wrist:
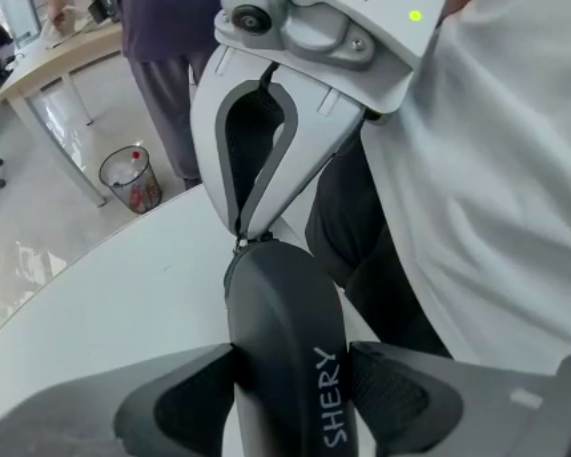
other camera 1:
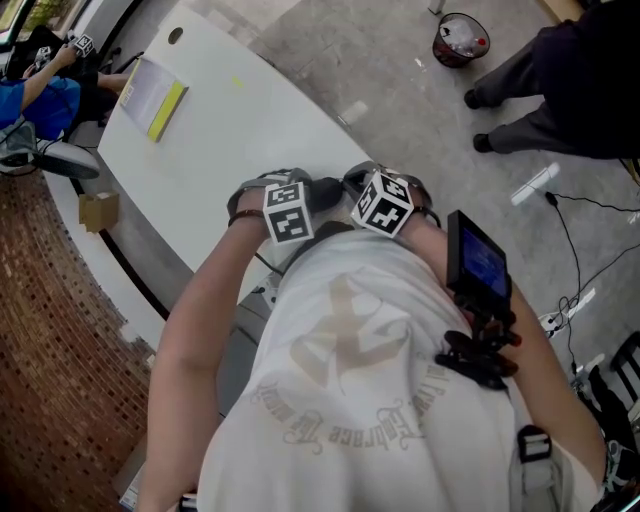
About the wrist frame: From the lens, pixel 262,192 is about 110 millimetres away.
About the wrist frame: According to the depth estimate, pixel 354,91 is 78 millimetres from the camera.
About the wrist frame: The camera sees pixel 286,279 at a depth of 107 millimetres.
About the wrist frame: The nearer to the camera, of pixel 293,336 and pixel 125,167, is pixel 293,336.
